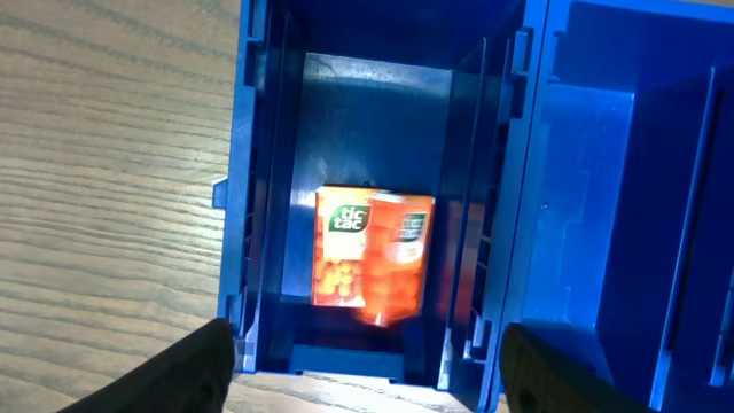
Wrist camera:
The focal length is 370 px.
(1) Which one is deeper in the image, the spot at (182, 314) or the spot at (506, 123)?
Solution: spot at (182, 314)
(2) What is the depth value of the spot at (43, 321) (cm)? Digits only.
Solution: 20.8
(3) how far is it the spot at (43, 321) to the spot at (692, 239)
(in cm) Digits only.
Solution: 33.2
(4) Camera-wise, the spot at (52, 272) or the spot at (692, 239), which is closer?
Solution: spot at (692, 239)
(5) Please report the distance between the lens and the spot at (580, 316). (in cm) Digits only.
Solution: 21.5
